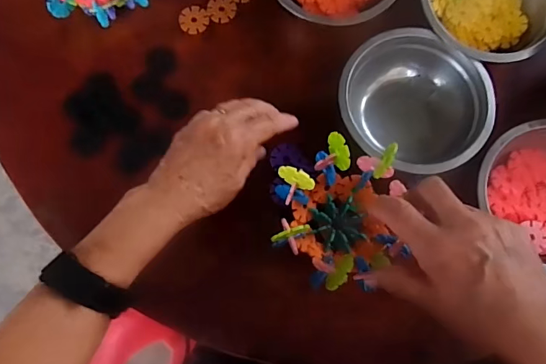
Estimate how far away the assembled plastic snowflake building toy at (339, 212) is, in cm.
36.9
